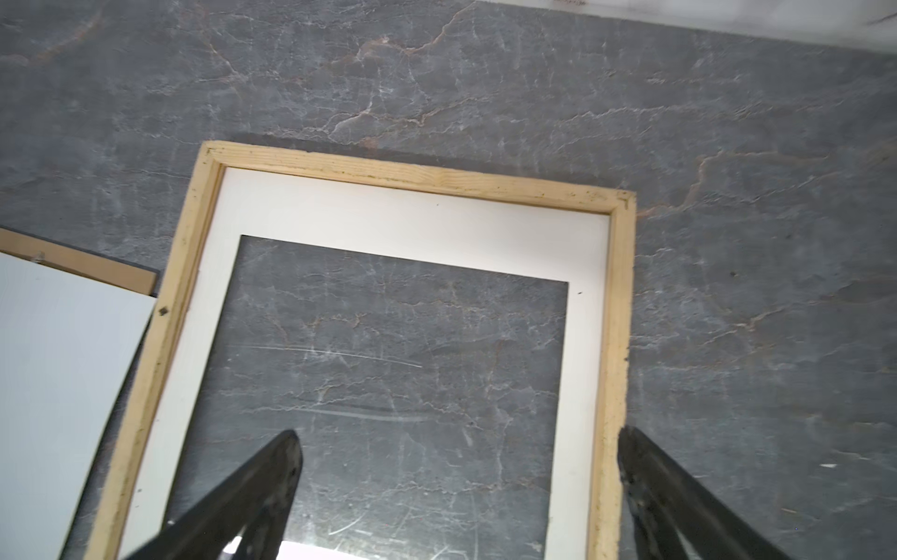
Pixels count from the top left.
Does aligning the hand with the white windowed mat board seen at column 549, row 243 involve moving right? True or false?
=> True.
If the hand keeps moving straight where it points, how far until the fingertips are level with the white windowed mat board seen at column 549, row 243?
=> Around 6.3 inches.
